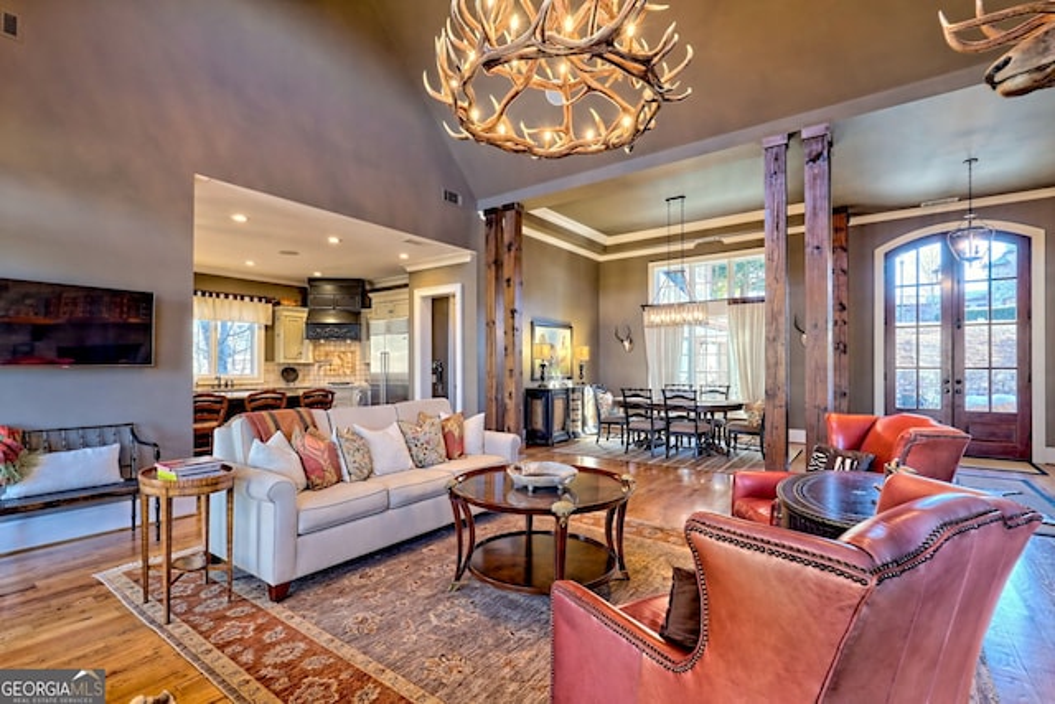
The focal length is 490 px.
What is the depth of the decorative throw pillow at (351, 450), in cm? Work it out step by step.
Endpoints: (346, 427), (361, 481)
Physical size ≈ 38.3 cm
Apparent size = √((361 − 346)² + (481 − 427)²) = 56 px
Distance from the camera = focal length × physical size ÷ apparent size = 490 × 38.3 ÷ 56 = 335.1 cm
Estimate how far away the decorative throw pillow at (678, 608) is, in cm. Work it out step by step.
Endpoints: (693, 570), (678, 647)
Physical size ≈ 20.0 cm
Apparent size = √((693 − 678)² + (647 − 570)²) = 78 px
Distance from the camera = focal length × physical size ÷ apparent size = 490 × 20.0 ÷ 78 = 125.6 cm
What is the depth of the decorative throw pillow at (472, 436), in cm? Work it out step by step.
Endpoints: (475, 414), (475, 455)
Physical size ≈ 35.6 cm
Apparent size = 455 − 414 = 41 px
Distance from the camera = focal length × physical size ÷ apparent size = 490 × 35.6 ÷ 41 = 425.5 cm
